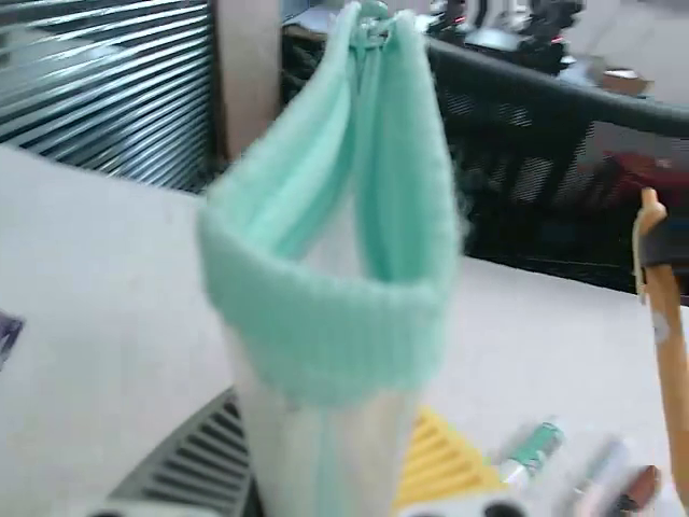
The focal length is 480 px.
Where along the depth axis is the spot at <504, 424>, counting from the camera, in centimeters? 36 centimeters.
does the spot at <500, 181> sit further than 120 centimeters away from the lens No.
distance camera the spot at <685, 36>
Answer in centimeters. 167 centimeters.
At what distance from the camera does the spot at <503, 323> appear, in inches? 18 inches.
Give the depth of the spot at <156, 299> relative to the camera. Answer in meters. 0.42 meters.
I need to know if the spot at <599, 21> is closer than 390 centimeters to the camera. Yes.
